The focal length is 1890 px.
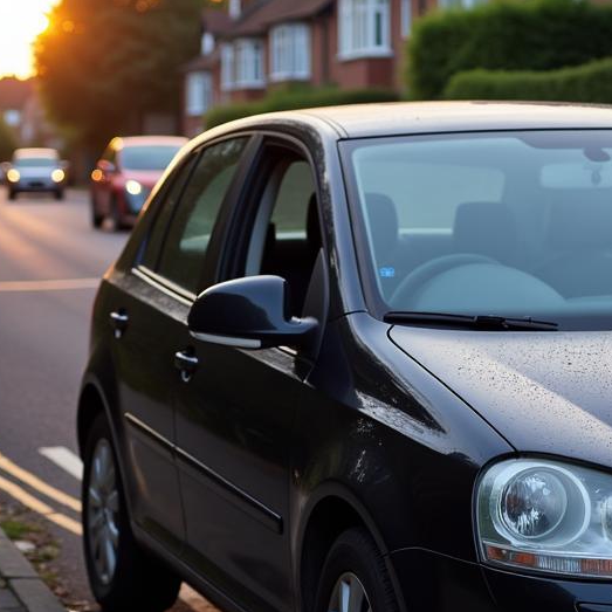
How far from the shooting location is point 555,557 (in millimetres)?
3776

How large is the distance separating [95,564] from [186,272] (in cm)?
145

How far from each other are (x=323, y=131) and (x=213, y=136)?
1.10 m

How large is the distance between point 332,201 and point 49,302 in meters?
16.8

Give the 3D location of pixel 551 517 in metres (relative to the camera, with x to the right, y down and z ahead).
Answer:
(0.50, 0.43, 3.83)

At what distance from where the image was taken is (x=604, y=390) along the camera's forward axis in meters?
4.11

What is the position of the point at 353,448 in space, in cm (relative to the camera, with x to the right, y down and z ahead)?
(11, 33, 435)

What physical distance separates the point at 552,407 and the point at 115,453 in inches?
114

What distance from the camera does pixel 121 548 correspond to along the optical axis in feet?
21.7

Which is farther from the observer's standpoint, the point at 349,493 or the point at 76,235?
the point at 76,235

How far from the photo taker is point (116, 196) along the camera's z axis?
37.1m

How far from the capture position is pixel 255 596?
5.14 metres

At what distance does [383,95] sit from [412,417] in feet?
152

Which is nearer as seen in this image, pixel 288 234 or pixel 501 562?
pixel 501 562

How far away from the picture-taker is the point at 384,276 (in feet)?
15.9

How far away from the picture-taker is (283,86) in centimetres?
6953

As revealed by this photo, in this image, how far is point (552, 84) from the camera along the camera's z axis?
2566 centimetres

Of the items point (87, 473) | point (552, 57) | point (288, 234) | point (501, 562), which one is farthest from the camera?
point (552, 57)

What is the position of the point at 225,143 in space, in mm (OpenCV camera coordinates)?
(-265, -532, 6212)

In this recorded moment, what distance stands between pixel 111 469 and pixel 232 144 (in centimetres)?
135

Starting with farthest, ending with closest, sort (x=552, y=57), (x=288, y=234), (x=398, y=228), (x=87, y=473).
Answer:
(x=552, y=57) > (x=87, y=473) > (x=288, y=234) > (x=398, y=228)

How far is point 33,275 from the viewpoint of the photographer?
85.7 feet
